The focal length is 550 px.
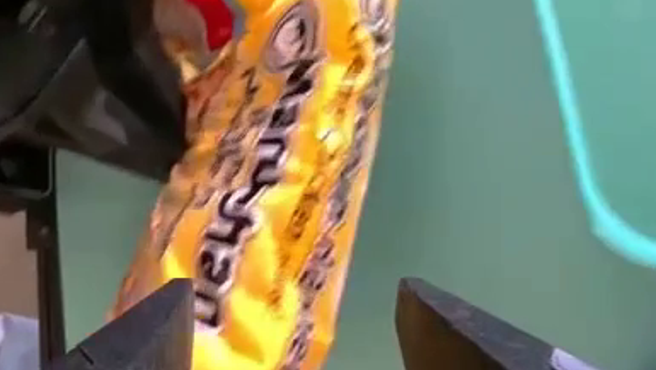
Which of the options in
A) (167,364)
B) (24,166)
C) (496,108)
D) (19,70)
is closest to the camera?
(167,364)

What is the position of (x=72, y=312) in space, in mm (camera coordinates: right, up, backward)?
(-119, -59, -241)

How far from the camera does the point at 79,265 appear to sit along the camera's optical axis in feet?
0.802

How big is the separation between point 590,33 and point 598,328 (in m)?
0.092

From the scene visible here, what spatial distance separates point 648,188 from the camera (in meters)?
0.174

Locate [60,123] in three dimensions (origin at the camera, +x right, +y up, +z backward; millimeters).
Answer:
(-86, 20, -169)

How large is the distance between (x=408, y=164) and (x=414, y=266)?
3.6 cm

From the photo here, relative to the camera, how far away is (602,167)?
0.180 metres

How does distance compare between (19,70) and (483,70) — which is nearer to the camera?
(19,70)

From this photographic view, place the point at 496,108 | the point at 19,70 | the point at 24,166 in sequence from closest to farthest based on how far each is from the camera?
the point at 19,70, the point at 496,108, the point at 24,166

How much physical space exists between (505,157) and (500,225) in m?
0.023

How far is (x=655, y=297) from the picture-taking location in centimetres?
16.8

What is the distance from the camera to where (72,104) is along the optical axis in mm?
169

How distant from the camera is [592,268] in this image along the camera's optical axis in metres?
0.175

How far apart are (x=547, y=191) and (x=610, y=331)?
4.5 centimetres

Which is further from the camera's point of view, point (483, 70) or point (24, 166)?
point (24, 166)

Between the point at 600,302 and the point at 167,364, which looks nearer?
the point at 167,364

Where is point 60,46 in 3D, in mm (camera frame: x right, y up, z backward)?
(-82, 43, -162)

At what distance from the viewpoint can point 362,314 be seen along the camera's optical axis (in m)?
0.197

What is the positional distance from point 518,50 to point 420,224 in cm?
6.6

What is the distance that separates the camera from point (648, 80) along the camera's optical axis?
181 millimetres

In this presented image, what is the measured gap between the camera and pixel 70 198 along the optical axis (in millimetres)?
254

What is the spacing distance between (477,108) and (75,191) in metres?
0.183
